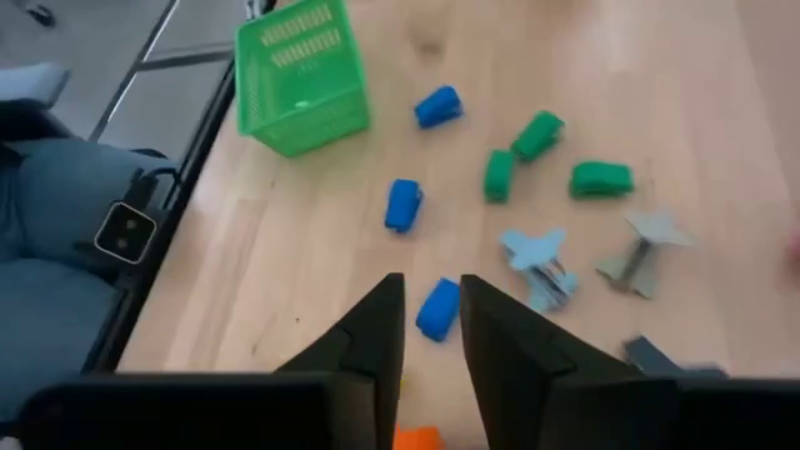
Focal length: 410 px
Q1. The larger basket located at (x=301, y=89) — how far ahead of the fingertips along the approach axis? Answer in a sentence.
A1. Looking down the gripper's axis, the fingertips are behind the larger basket located at (x=301, y=89) by 33.9cm.

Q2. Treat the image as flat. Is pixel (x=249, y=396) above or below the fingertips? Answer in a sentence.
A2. In the image, pixel (x=249, y=396) is below the fingertips.

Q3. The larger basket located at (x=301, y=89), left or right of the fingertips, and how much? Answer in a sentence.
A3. The lateral shift required before the jaws line up with the larger basket located at (x=301, y=89) is 11.0cm to the left.

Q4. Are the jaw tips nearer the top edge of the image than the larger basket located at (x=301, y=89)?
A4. No.

